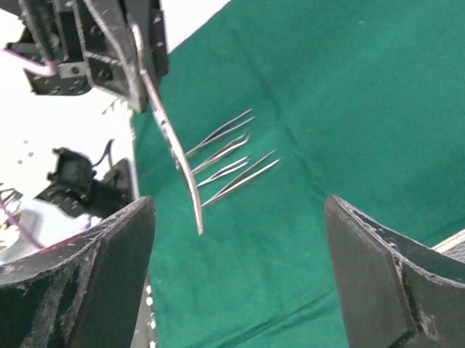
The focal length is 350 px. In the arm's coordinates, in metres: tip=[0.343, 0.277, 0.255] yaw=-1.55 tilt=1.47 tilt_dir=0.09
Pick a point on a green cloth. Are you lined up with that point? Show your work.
Green cloth: at (405, 64)
Where the gripper would land if lowered straight down: (394, 296)
Offset right in the picture ≈ 0.070 m
Offset up in the picture ≈ 0.244 m
Picture right, in the arm's axes = (cos(yaw), sin(yaw)) = (cos(-1.55), sin(-1.55)) = (0.021, -1.000)
Picture up, in the arm's axes = (-sin(yaw), cos(yaw)) = (1.000, 0.021)
Move = offset right × picture right + offset up × picture up = 0.070 × (0.021, -1.000) + 0.244 × (1.000, 0.021) = (0.245, -0.065) m
Goal = tip + move = (0.343, 0.277) + (0.245, -0.065) = (0.588, 0.212) m
Length of the move = √(0.245² + (-0.065)²) = 0.253 m
Lined up (within 0.02 m)? 0.253 ≥ 0.02, so no
